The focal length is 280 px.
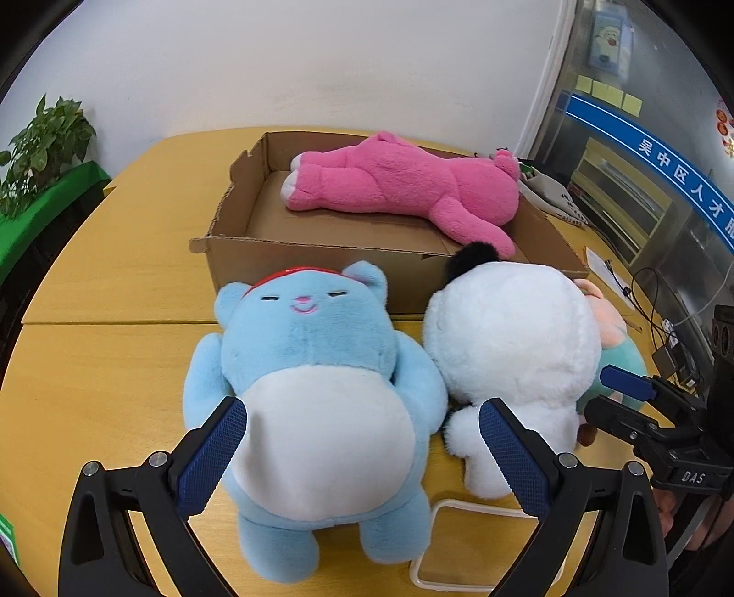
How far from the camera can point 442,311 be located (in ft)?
0.658

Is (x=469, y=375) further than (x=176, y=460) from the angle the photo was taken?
Yes

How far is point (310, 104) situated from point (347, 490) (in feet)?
3.127

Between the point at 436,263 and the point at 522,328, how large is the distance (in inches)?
3.71

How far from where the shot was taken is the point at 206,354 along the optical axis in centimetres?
16.3

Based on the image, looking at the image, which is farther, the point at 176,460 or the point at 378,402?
the point at 378,402

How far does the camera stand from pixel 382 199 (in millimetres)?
352

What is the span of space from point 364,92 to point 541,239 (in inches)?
28.10

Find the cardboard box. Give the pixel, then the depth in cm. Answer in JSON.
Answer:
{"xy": [321, 256], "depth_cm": 20.5}

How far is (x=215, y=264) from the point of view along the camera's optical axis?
0.198 metres

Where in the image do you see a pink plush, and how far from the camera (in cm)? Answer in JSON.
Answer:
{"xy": [404, 179], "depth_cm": 33.4}

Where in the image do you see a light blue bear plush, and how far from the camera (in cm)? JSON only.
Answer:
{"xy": [312, 358], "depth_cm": 14.0}

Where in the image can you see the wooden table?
[106, 368]

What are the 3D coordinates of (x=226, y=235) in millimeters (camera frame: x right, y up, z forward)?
(-134, 80, 248)

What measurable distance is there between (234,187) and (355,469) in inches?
11.55

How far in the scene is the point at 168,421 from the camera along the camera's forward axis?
176mm

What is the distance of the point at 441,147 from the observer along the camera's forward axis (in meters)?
0.813

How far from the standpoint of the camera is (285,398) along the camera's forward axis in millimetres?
125

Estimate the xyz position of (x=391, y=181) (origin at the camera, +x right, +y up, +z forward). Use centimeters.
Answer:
(3.7, 17.6, 33.5)

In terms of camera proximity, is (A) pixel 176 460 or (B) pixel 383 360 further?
(B) pixel 383 360

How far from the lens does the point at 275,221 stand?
13.68 inches
